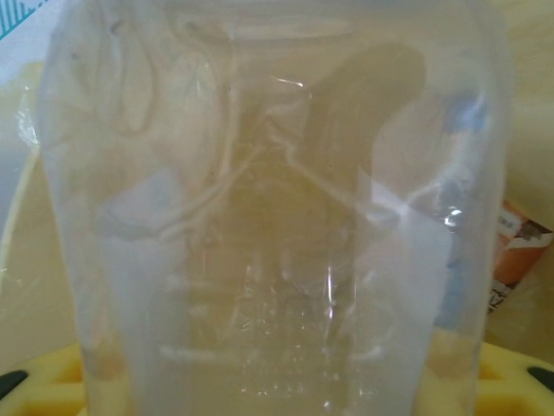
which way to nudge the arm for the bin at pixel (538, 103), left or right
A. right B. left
A
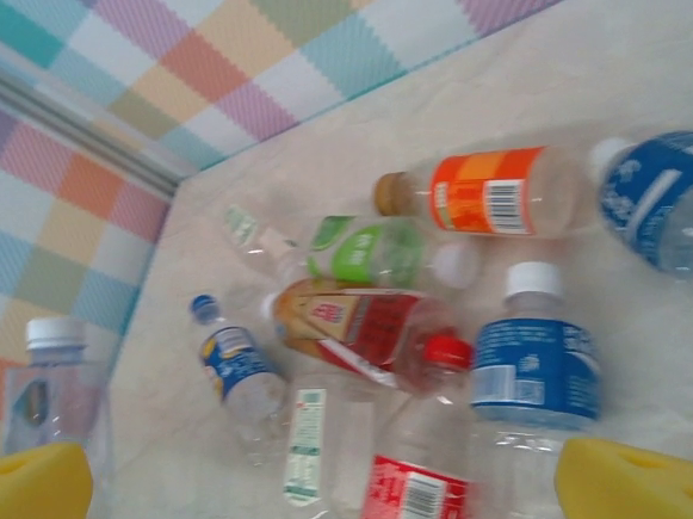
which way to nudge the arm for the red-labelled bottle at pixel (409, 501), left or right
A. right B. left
A
